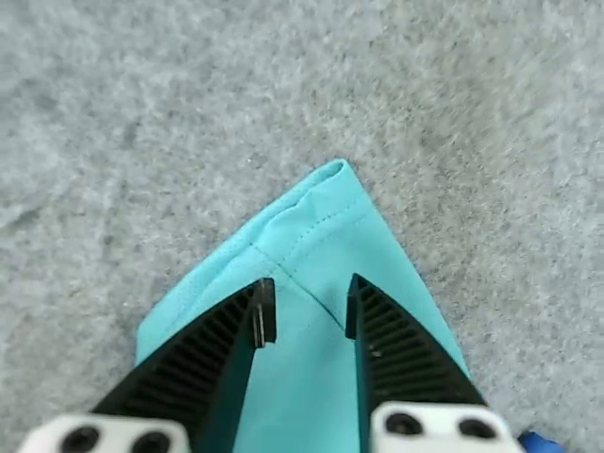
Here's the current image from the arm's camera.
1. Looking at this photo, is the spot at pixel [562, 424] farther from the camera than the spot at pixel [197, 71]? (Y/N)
Y.
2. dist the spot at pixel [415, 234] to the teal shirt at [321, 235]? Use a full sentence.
The distance of the spot at pixel [415, 234] from the teal shirt at [321, 235] is about 0.039 metres.
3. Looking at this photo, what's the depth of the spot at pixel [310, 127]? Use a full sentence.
In this image, the depth of the spot at pixel [310, 127] is roughly 0.135 metres.
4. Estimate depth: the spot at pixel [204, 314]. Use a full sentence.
The depth of the spot at pixel [204, 314] is 0.110 metres.
